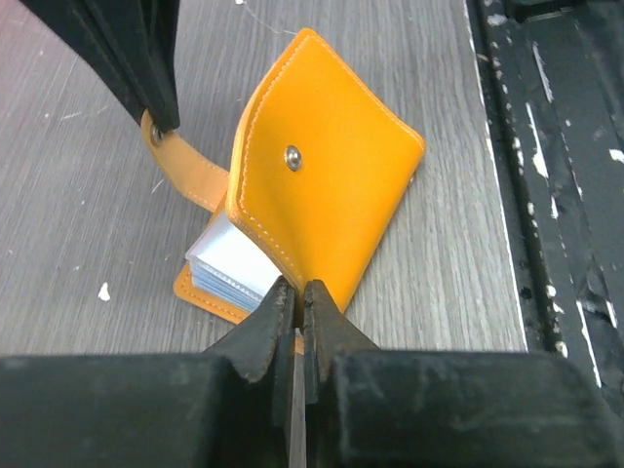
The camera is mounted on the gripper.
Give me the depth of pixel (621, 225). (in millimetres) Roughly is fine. 159 mm
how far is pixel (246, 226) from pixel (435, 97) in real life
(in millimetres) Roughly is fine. 139 mm
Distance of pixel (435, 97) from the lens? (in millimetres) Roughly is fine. 214 mm
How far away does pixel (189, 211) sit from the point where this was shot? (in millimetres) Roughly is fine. 222 mm
